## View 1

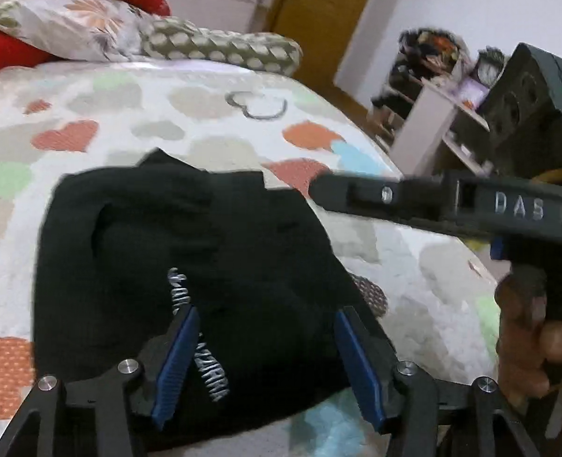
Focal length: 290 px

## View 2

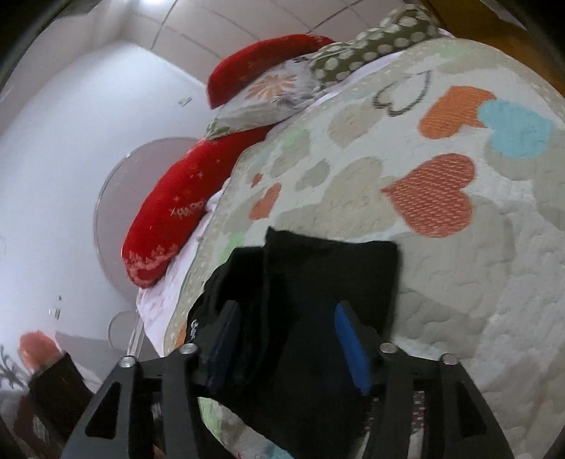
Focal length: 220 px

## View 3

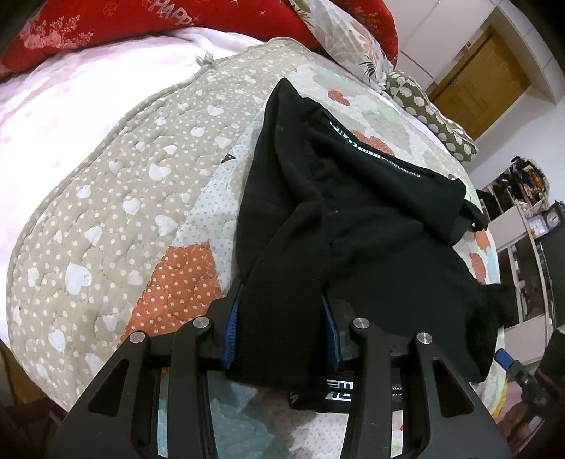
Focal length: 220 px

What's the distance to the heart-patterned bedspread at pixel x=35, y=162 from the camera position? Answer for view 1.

22.2 cm

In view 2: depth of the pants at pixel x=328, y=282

17.7 cm

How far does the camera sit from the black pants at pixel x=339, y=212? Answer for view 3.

16.4 cm

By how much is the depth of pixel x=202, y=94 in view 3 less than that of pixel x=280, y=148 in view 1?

19.0 cm

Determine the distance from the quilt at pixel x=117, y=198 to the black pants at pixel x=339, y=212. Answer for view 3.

16.0 cm

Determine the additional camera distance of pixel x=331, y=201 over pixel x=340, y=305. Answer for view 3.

7.9 cm

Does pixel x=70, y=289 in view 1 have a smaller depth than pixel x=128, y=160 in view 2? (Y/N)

Y

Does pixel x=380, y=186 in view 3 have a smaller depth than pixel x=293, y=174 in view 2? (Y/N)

Y

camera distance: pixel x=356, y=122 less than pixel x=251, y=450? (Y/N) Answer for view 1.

N

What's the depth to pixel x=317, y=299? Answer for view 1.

19.0 cm

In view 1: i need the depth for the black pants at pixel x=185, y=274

16.2 cm

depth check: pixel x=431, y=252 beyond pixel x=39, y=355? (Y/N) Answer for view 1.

Y

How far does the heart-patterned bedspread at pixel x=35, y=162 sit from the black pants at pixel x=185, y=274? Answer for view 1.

23.9 cm

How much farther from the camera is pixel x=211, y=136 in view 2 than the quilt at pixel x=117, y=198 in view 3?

57.8 cm

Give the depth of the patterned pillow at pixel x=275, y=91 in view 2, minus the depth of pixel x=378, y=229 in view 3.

38.6 cm

